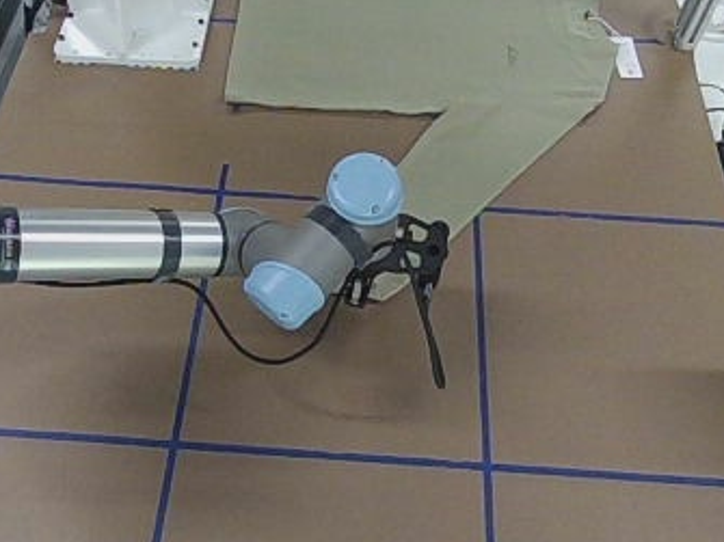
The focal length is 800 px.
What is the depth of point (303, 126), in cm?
133.6
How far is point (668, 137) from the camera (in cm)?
132.3
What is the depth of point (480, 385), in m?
1.067
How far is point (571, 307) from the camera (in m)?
1.143
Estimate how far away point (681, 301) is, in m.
1.148
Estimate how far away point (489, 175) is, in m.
1.272
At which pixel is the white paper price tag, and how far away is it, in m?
(627, 61), 1.419 m
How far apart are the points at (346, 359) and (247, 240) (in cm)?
29.7
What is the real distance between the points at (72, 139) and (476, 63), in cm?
70.7
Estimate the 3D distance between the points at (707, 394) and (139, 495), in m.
0.750
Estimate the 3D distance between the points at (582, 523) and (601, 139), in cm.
63.0
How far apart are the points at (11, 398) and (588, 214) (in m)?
0.875
